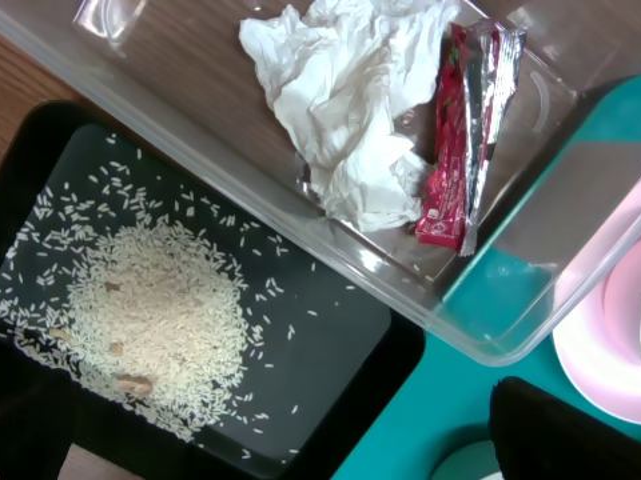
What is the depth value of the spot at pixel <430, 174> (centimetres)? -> around 27.3 centimetres
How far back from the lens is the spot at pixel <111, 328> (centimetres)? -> around 28.8 centimetres
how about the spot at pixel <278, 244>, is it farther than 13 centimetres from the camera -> yes
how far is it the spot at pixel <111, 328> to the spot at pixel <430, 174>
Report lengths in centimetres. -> around 23.5 centimetres
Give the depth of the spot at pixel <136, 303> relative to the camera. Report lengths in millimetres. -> around 286 millimetres
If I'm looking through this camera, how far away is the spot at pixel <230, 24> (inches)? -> around 10.3 inches
